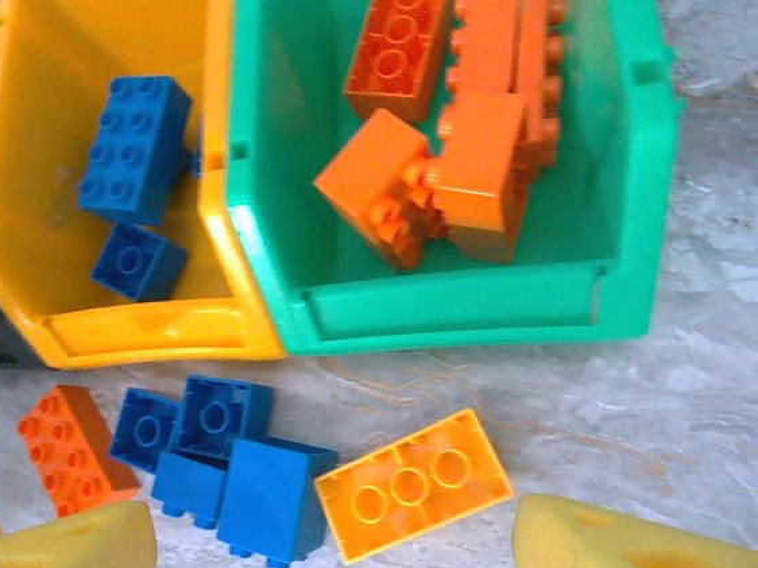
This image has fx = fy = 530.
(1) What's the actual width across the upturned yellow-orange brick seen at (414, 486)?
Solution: 31 mm
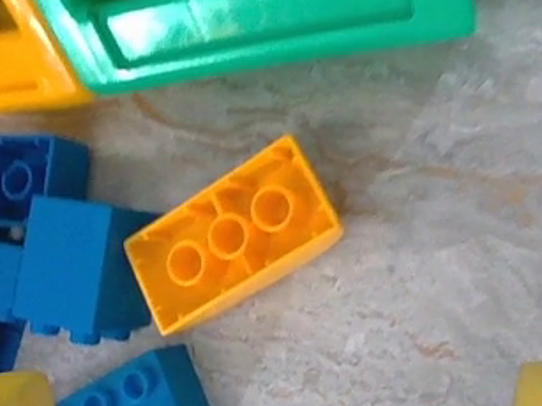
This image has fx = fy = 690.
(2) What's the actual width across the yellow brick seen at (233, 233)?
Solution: 34 mm
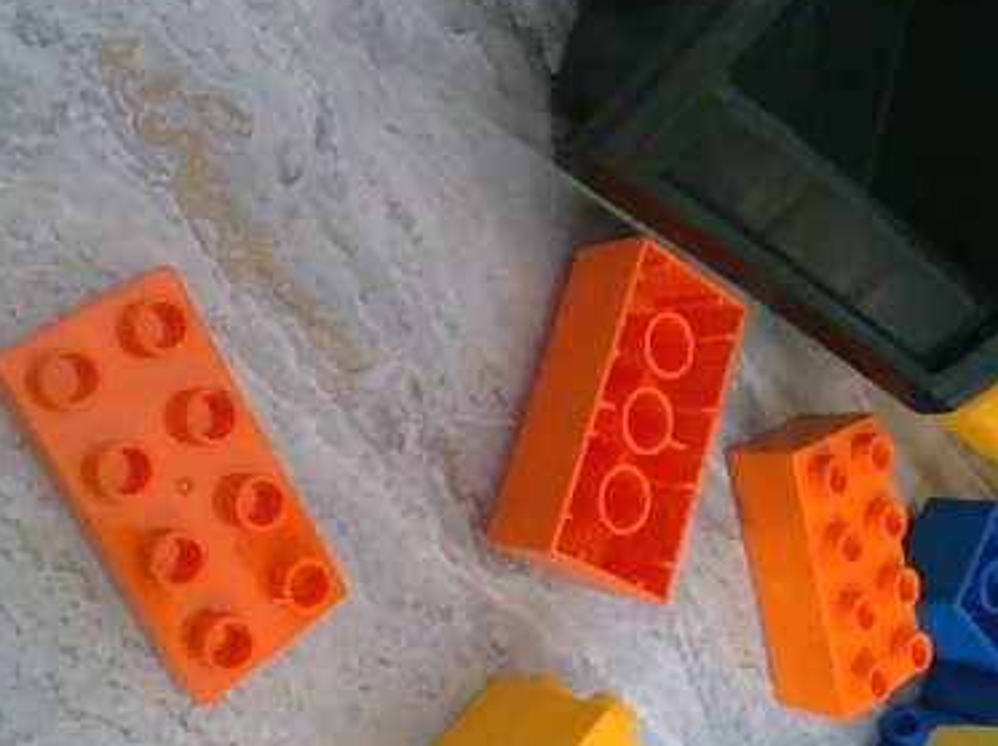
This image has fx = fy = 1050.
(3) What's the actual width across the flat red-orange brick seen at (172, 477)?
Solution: 31 mm
